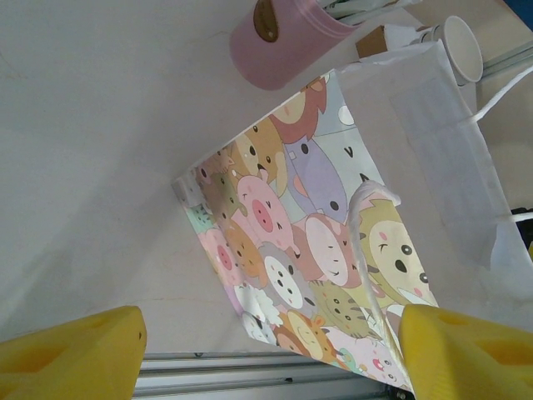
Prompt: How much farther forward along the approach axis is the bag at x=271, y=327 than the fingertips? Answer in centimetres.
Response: ~17.7 centimetres

